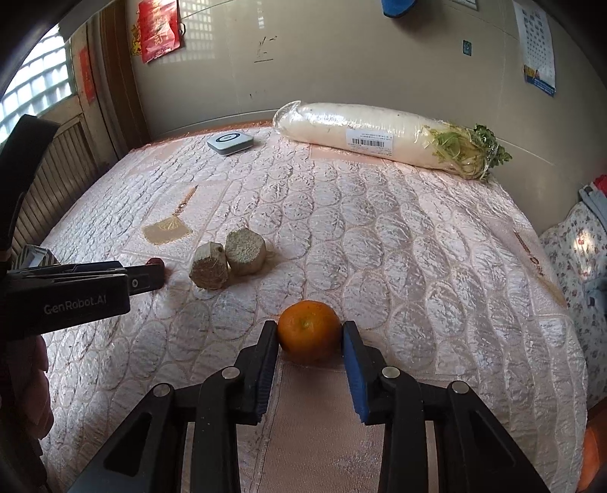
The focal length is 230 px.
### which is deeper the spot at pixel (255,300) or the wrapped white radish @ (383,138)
the wrapped white radish @ (383,138)

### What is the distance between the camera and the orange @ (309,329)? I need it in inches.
It's roughly 4.3in from the lens.

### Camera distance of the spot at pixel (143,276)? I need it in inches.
Close to 5.0in.

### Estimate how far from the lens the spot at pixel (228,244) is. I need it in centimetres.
The depth is 16.0cm.

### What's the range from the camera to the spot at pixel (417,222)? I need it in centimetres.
Roughly 18.7cm from the viewpoint.

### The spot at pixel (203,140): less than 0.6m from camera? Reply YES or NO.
YES.

